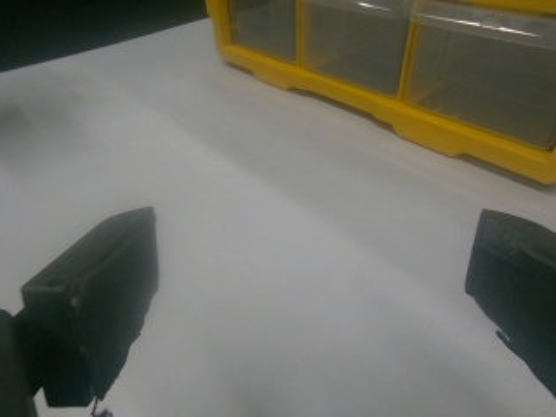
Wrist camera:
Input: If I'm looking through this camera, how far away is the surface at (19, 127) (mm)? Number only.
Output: 381
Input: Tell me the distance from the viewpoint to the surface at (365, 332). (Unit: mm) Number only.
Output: 191
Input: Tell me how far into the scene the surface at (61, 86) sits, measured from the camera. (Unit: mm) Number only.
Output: 459
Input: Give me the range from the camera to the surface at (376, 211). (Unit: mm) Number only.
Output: 258
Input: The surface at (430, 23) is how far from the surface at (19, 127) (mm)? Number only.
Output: 391
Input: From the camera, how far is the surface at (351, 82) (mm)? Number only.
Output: 349
